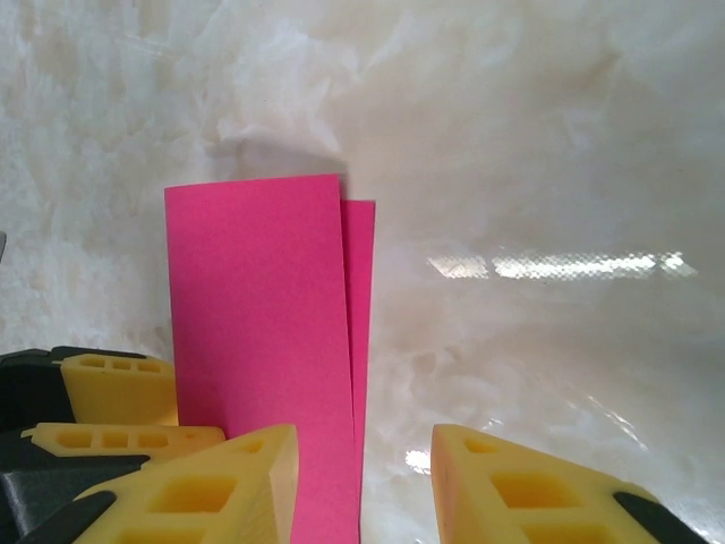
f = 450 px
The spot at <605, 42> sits 104 millimetres from the camera.
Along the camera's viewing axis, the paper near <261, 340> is 169 millimetres out.
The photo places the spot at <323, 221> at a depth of 157 millimetres.
